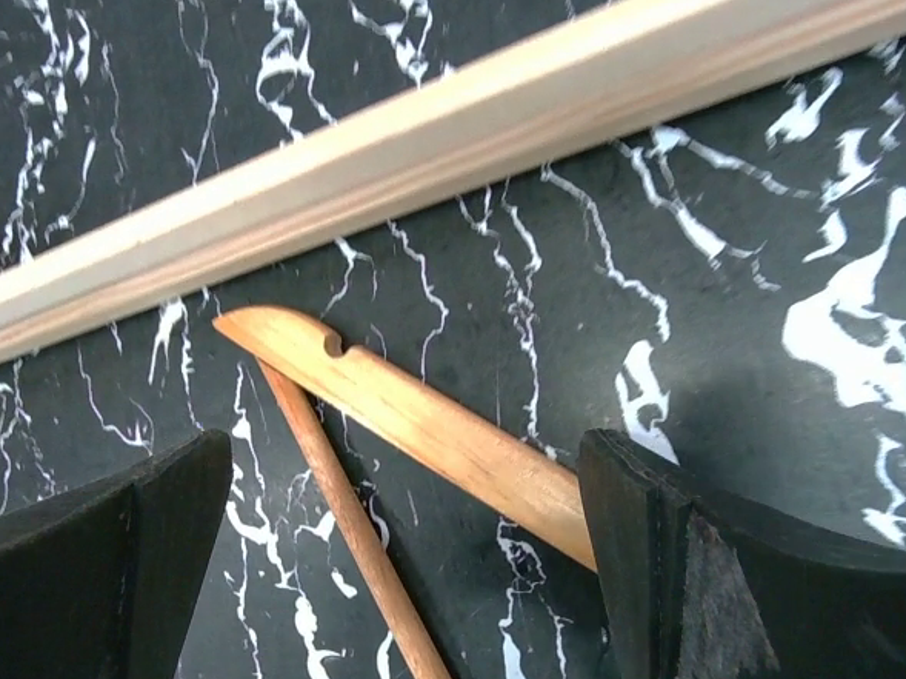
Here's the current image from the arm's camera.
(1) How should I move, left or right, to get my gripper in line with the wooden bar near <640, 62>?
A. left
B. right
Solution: B
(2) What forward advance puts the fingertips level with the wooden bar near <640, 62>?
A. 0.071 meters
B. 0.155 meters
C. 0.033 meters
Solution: A
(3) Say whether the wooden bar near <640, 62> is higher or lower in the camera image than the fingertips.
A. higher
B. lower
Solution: A
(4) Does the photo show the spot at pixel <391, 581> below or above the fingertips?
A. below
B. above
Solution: A
